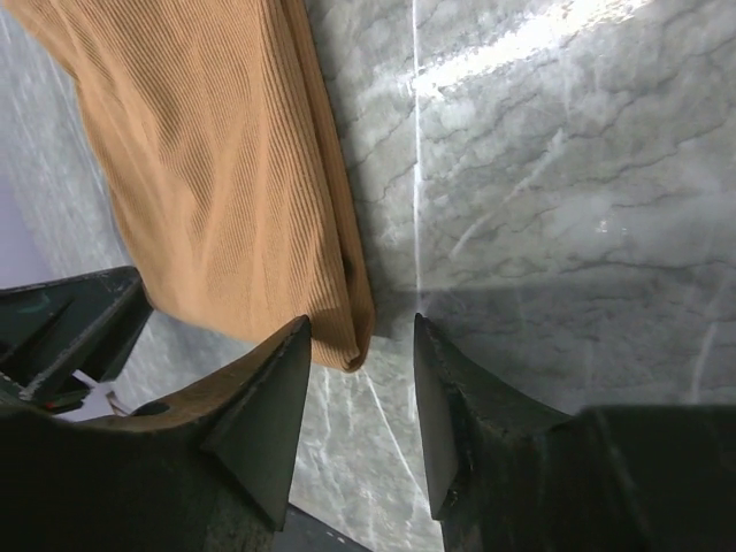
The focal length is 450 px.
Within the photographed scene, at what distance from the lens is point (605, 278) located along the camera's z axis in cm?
10.3

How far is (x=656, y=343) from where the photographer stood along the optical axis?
0.332ft

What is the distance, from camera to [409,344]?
0.158m

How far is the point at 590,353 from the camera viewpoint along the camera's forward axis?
113 mm

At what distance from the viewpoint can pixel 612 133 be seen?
0.091m

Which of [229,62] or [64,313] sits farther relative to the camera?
[64,313]

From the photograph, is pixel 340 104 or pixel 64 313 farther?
pixel 64 313

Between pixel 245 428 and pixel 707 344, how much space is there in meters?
0.095

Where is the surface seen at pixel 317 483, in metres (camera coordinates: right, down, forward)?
(-0.035, 0.123, 0.264)

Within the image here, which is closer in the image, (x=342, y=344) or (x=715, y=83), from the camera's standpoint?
(x=715, y=83)

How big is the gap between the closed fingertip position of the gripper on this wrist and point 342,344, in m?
0.009

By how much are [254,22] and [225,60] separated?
0.082 feet

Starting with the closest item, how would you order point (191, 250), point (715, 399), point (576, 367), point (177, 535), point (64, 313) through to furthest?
1. point (177, 535)
2. point (715, 399)
3. point (576, 367)
4. point (191, 250)
5. point (64, 313)

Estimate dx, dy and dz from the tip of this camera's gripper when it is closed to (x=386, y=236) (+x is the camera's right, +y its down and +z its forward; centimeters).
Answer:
(0.9, -3.0, -0.4)

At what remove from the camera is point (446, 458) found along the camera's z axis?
0.080 metres

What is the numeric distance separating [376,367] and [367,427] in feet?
0.128

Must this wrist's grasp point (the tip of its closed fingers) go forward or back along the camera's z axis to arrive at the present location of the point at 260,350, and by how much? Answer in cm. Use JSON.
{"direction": "back", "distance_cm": 3.6}

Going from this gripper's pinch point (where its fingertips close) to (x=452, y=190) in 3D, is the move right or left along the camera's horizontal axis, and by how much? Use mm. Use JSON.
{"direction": "right", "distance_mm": 26}

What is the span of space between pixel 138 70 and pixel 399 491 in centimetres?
20.2

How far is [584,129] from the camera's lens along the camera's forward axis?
0.308ft

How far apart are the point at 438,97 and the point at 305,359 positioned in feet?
0.276

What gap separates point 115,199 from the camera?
25.1 centimetres

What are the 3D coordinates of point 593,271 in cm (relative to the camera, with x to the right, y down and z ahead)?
(5.0, 0.0, 10.4)

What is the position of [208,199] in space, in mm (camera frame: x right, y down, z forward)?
(-68, -30, 182)

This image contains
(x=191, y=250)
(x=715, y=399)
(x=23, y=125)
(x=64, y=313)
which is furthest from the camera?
(x=23, y=125)

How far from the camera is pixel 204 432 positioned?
0.211 feet

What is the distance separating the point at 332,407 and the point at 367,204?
0.112 metres
